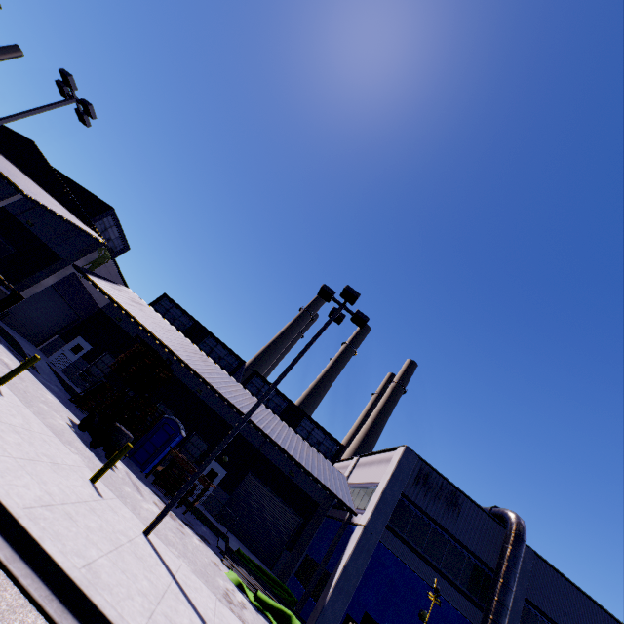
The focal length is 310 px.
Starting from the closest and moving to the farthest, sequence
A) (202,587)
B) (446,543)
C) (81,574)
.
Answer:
(81,574) < (202,587) < (446,543)

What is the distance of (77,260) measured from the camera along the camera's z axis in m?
21.1

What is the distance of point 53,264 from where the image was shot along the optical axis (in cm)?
2053

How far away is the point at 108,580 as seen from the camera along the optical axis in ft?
16.6

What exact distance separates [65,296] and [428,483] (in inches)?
1074

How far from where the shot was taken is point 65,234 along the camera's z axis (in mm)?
21984

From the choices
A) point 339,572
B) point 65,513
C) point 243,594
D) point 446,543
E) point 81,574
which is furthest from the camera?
point 446,543

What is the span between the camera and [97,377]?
23688mm

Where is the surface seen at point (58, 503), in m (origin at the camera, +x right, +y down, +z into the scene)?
(-4.81, 3.63, 5.91)

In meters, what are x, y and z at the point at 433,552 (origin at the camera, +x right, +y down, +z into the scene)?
(6.54, 12.94, 16.80)

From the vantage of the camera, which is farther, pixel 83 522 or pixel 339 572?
pixel 339 572

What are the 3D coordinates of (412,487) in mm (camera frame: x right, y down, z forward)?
(5832, 10114, 18031)

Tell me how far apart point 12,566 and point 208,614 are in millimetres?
4946

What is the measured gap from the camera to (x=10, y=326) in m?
20.5

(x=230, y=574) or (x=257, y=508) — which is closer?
(x=230, y=574)

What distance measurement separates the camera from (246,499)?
73.0ft

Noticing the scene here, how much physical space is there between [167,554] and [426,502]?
14730 mm

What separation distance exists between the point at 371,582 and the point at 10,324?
2648cm

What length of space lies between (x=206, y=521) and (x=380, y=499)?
34.0 ft

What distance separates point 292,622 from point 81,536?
10869mm

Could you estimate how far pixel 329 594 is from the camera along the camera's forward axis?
14.7 metres

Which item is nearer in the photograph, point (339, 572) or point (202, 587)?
point (202, 587)

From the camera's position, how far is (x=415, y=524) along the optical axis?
679 inches
